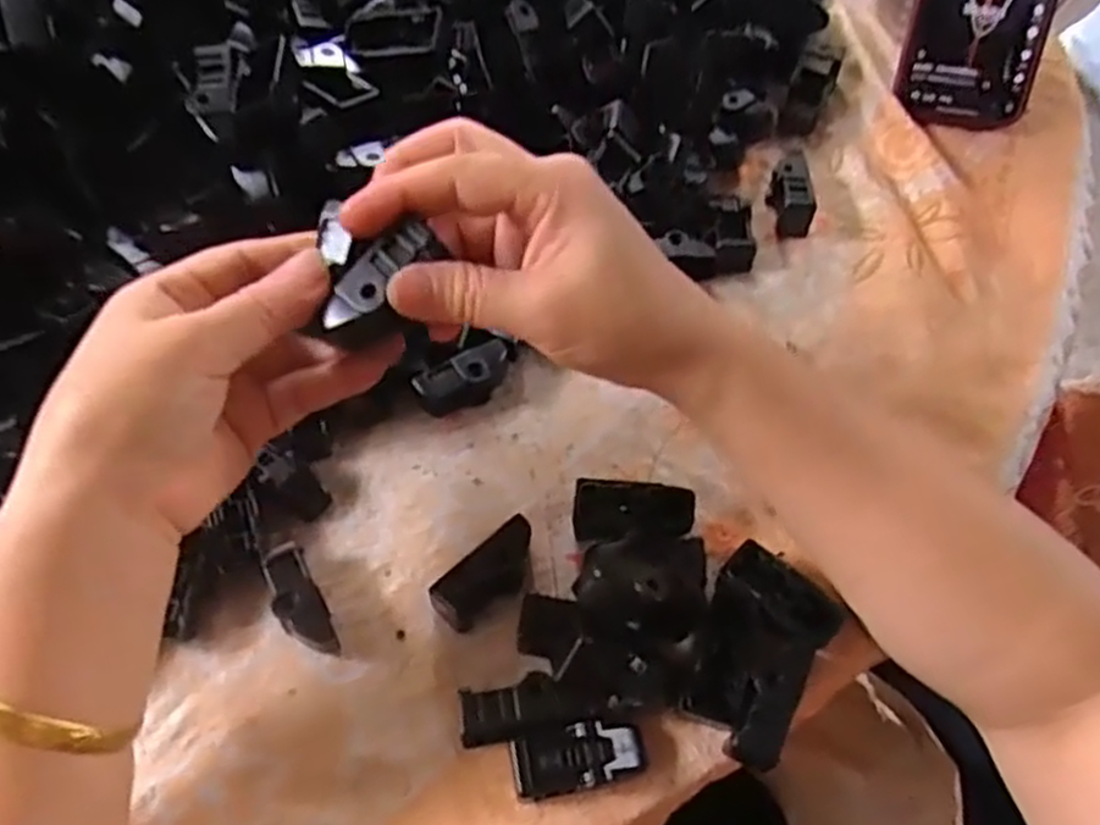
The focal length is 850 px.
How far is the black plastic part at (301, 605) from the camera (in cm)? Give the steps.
Opposite edges: (280, 544), (332, 655)
True size ≈ 4.8 cm
Apparent size = √((332 − 280)² + (655 − 544)²) = 123 px
Distance = focal length × true size ÷ apparent size = 850 × 4.8 ÷ 123 = 33.2 cm
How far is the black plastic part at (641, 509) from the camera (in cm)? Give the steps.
Opposite edges: (572, 513), (695, 513)
True size ≈ 5.1 cm
Apparent size = 695 − 572 = 123 px
Distance = focal length × true size ÷ apparent size = 850 × 5.1 ÷ 123 = 35.2 cm
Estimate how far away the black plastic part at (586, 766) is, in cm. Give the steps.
Opposite edges: (513, 770), (643, 744)
True size ≈ 4.8 cm
Apparent size = √((643 − 513)² + (770 − 744)²) = 133 px
Distance = focal length × true size ÷ apparent size = 850 × 4.8 ÷ 133 = 30.7 cm
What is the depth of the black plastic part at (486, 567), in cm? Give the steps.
Opposite edges: (434, 610), (531, 530)
True size ≈ 5.1 cm
Apparent size = √((531 − 434)² + (610 − 530)²) = 126 px
Distance = focal length × true size ÷ apparent size = 850 × 5.1 ÷ 126 = 34.4 cm
